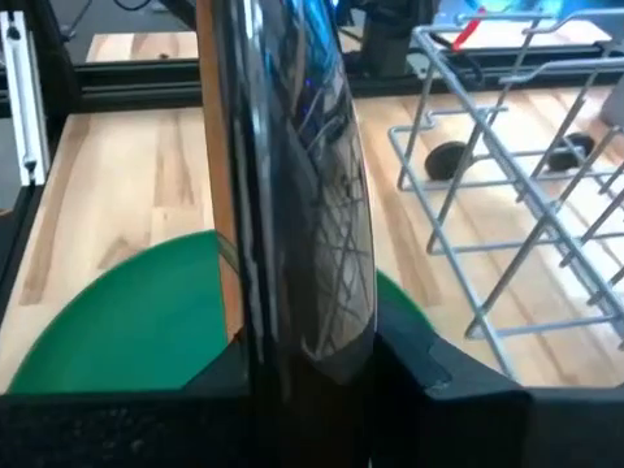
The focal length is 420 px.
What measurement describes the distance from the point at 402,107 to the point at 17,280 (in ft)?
1.375

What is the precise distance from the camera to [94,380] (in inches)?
9.96

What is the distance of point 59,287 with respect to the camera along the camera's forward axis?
1.006ft

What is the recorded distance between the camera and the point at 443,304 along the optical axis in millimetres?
322

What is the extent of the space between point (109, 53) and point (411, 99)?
378 millimetres

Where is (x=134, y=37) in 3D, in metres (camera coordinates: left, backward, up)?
(0.240, -0.557, 0.266)

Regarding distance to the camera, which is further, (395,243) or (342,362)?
(395,243)

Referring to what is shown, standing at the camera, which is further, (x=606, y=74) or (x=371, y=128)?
(x=606, y=74)

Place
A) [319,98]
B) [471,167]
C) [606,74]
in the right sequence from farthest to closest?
[606,74] > [471,167] > [319,98]

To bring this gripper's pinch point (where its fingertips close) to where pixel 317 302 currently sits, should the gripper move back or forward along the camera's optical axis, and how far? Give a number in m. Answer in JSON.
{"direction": "back", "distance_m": 0.051}

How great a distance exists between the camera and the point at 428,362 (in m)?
0.067

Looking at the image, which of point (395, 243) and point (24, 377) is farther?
point (395, 243)

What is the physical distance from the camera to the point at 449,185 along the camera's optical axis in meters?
0.410

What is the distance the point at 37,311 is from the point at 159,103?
261mm

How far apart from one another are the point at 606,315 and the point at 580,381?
0.219 ft

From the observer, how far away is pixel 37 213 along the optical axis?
0.353 metres

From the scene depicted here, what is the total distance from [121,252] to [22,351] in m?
0.096

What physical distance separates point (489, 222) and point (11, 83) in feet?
1.486

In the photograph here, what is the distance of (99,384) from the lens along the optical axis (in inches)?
9.93

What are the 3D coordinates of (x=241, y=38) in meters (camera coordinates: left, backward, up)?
(0.009, -0.053, 0.025)

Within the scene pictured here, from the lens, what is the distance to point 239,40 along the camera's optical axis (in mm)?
53

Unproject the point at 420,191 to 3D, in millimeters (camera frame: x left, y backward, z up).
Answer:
(-97, -383, 38)

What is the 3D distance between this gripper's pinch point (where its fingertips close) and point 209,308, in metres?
0.208

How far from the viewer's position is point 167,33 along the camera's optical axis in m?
0.569

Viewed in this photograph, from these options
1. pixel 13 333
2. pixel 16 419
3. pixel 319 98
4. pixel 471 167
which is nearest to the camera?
pixel 16 419

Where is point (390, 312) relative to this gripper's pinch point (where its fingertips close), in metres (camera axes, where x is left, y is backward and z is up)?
(-0.009, 0.022, 0.002)

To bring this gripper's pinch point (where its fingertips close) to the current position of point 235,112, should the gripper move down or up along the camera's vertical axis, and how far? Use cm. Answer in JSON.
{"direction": "up", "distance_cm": 3.3}
